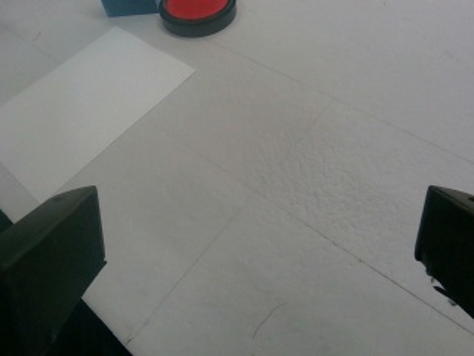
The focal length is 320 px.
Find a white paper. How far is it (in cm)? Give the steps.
Pixel: (48, 132)
Edges: (6, 165), (147, 45)
Span in the image = √((147 − 6)² + (165 − 45)²) = 185 px
Physical span ≈ 14.5 cm
Depth = focal length × physical span ÷ span in the image = 320 × 14.5 ÷ 185 = 25.1 cm
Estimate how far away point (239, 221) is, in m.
0.187
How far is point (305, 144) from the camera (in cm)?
21.0
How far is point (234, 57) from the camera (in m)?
0.258
